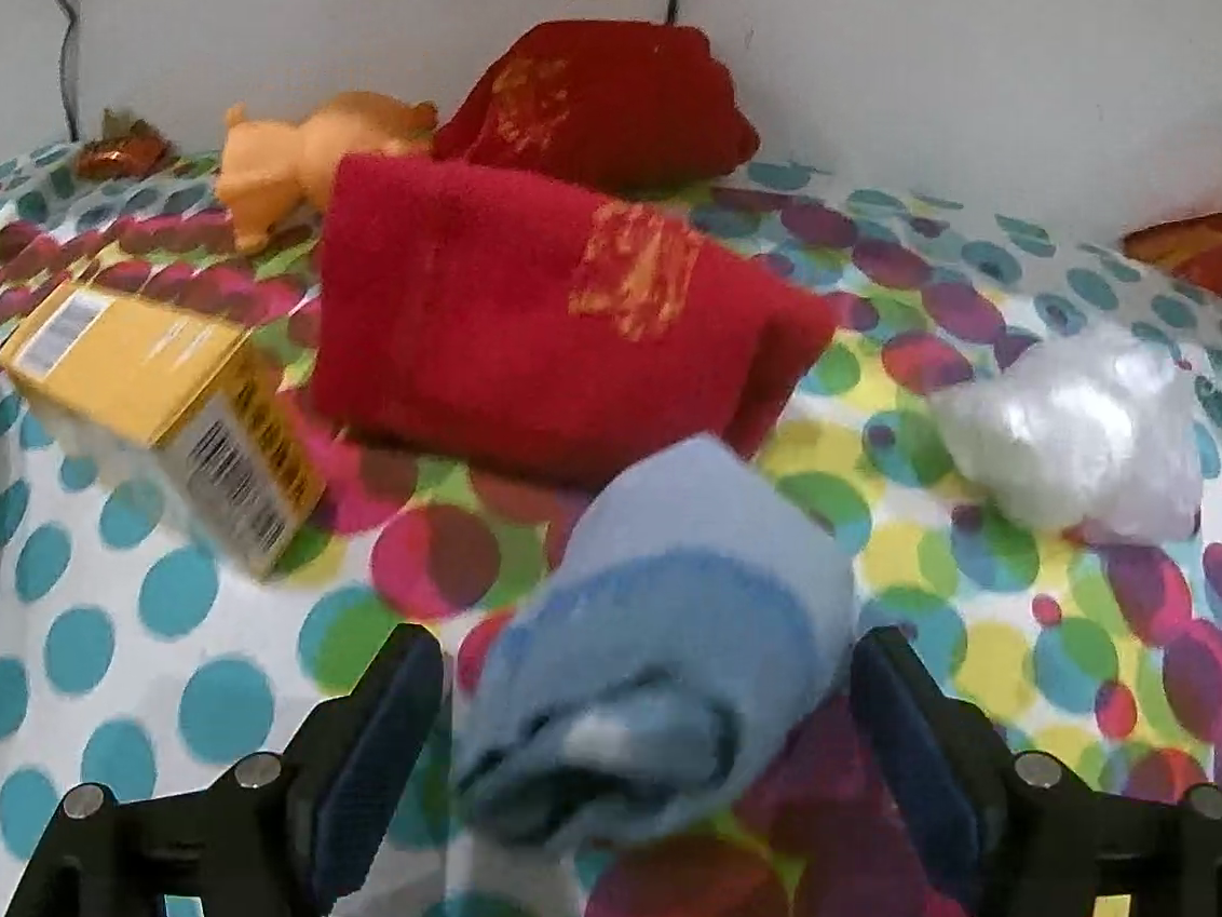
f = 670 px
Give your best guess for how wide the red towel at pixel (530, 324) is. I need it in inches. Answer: 2.5 in
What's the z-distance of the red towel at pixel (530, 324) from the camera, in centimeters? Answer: 13.1 cm
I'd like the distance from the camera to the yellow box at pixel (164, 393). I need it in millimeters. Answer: 98 mm
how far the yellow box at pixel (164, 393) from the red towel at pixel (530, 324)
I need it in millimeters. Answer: 74 mm
